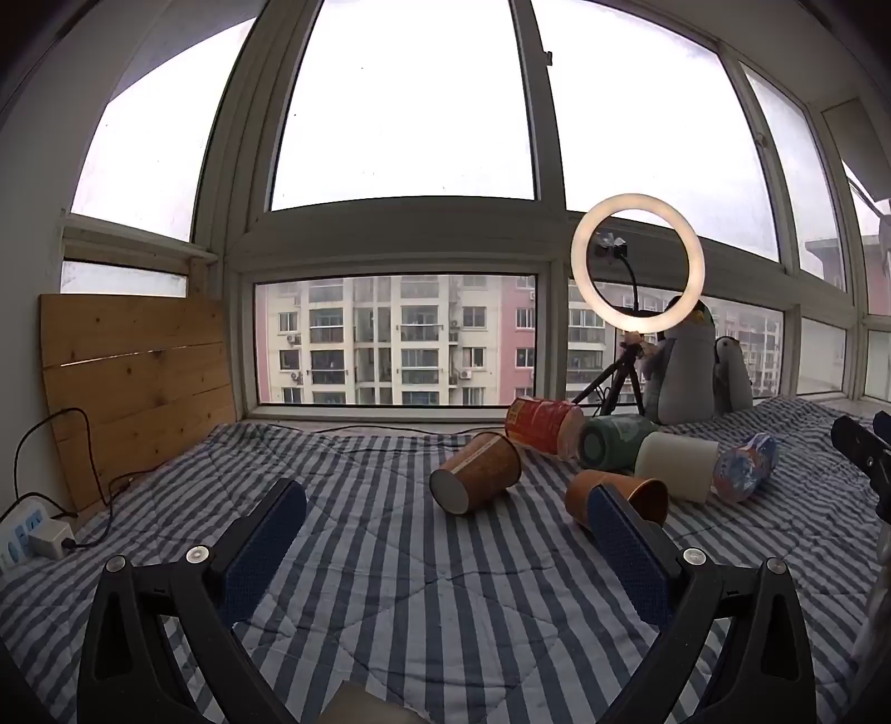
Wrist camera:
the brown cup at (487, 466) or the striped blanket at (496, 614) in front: striped blanket
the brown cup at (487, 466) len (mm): 103
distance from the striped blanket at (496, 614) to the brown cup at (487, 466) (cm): 17
